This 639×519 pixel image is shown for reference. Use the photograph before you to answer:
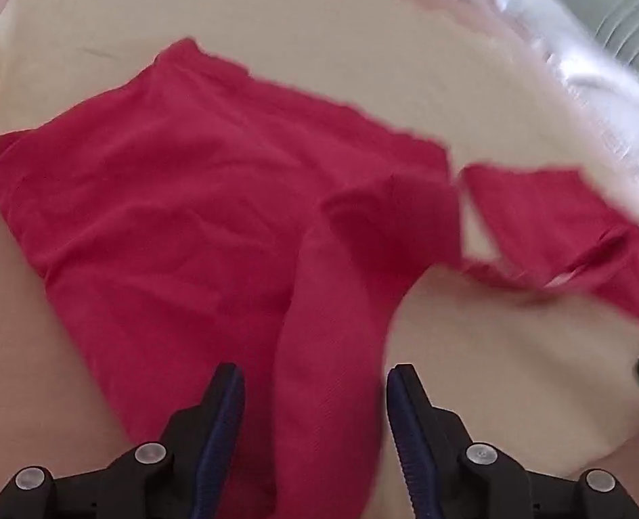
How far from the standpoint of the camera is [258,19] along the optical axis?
283 millimetres

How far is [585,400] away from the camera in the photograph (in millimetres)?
197

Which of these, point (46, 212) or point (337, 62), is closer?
point (46, 212)

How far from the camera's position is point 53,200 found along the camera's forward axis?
0.469ft

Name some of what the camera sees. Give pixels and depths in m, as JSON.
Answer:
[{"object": "cream cushion", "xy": [252, 5], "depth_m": 0.294}, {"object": "red garment", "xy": [185, 222], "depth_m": 0.156}]

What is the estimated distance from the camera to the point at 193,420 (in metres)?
0.09

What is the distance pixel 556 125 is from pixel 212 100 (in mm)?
431

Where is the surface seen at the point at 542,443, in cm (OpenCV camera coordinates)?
(11.4, 9.4, 17.5)

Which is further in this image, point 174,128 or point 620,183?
point 620,183

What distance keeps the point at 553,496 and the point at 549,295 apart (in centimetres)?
19.2

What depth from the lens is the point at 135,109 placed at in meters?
0.18

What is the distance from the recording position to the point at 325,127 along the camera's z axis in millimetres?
226

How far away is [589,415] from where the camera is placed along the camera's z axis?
194mm

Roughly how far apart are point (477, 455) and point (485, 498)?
1.1 cm

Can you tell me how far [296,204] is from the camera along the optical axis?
6.96 inches

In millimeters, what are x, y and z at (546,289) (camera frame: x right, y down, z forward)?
(138, 18, 225)

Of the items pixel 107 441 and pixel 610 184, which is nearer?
pixel 107 441

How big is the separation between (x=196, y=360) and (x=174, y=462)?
59mm
